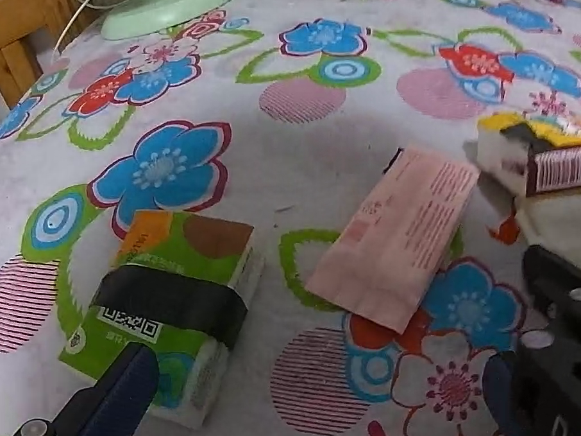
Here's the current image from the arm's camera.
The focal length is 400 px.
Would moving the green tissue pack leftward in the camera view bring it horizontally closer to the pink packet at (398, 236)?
no
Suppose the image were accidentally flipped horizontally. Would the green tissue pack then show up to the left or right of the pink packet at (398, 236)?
right
